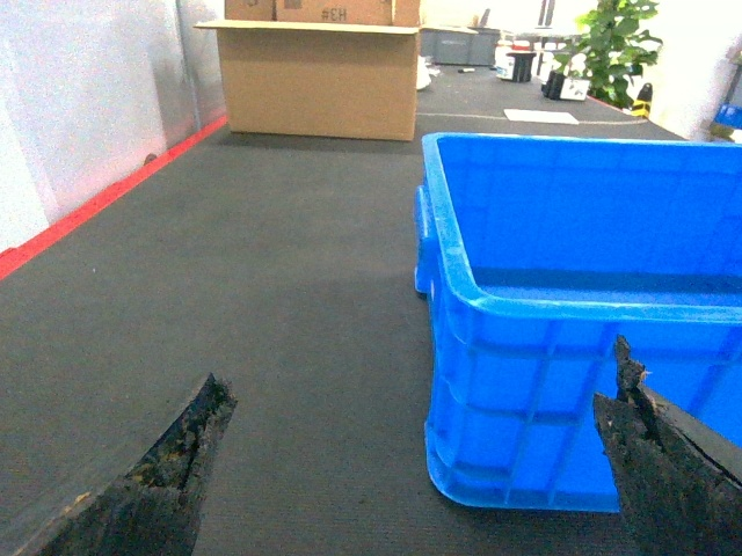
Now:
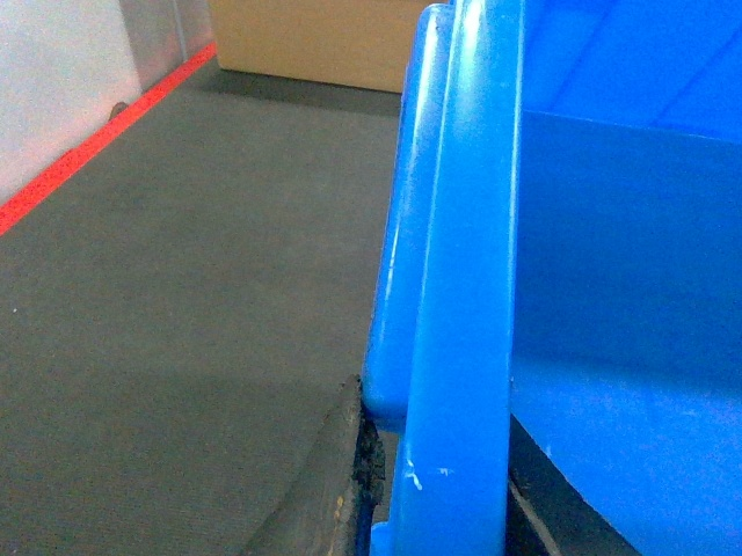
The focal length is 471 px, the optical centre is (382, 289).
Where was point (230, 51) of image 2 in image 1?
[241, 114]
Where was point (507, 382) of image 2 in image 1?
moved
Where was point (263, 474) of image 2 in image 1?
[318, 339]
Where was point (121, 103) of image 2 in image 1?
[151, 155]
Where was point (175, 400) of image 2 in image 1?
[240, 305]
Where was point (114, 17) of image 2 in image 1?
[149, 91]
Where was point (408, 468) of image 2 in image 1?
moved
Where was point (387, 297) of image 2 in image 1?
moved
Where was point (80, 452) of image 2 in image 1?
[172, 333]
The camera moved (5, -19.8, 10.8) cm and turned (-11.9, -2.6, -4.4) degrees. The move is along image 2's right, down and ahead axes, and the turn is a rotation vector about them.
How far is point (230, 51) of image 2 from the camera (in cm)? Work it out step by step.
In image 1: (241, 114)
Lens distortion: small
Corrected for the turn = (241, 114) rotated by (11.9, 2.6, 4.4) degrees = (269, -16)
Parallax in y = -16 − 51 = -67 px
Pixels from centre = -16 − 289 = -305 px
Depth = (focal length × move down − pixels from centre × move ahead) ÷ parallax = (471 × (-19.8) − (-305) × 10.8) ÷ (-67) = (-9325.8 − (-3294)) ÷ (-67) = -6031.8 ÷ (-67) = 90.0 cm
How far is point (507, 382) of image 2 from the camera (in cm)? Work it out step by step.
In image 1: it moved, so can't triangulate
Depth by eye ≈ 6.8 cm
